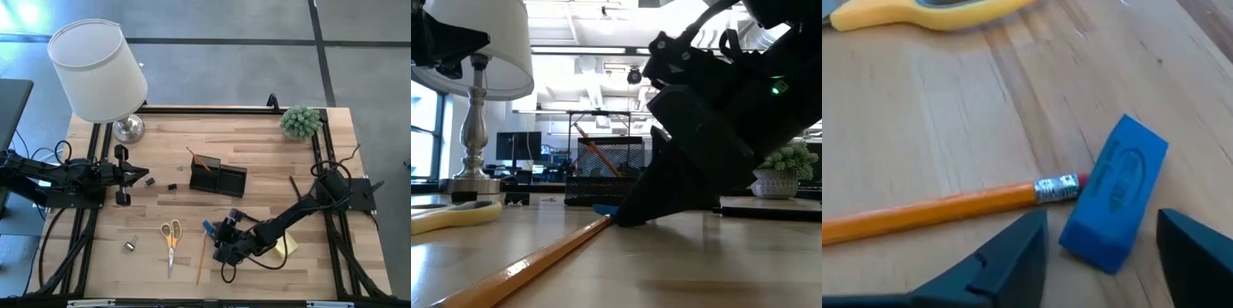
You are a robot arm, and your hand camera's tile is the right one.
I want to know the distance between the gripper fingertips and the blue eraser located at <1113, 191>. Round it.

Roughly 1 cm

